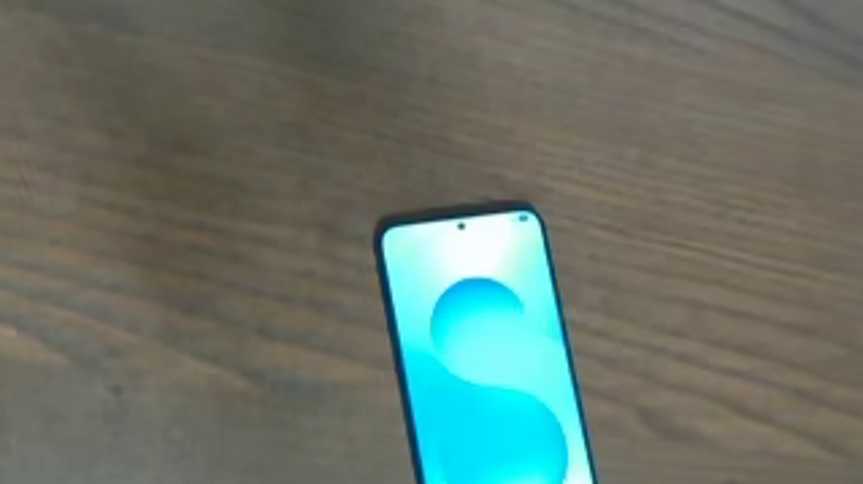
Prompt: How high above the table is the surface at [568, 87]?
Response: Relative to the table, the height of the surface at [568, 87] is 0.0 cm.

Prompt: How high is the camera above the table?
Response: The camera is 35.2 cm above the table.

